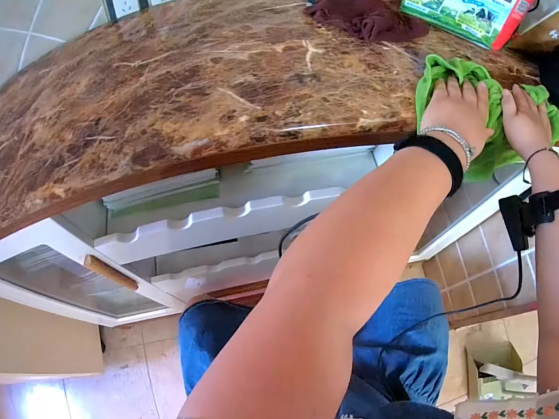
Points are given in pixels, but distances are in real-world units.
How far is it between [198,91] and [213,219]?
0.195m

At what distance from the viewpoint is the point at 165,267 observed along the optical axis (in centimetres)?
71.3

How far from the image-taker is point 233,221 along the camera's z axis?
46.6 centimetres

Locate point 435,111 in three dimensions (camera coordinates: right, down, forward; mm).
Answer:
(159, -112, 289)

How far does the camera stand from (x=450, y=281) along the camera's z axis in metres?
0.956

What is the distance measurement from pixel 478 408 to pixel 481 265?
0.734 metres

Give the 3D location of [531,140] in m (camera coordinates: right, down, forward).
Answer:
(0.288, -0.101, 0.270)

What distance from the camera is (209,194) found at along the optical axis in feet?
1.714

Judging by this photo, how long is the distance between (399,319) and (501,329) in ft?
2.919

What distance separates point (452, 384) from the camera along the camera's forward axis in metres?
0.889

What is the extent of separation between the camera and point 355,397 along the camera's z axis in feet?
1.284

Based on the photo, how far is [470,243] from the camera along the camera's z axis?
2.697ft

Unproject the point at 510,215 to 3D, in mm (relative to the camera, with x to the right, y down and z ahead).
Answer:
(275, -4, 296)

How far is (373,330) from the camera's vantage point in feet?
1.802

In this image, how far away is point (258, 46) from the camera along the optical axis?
1.206ft
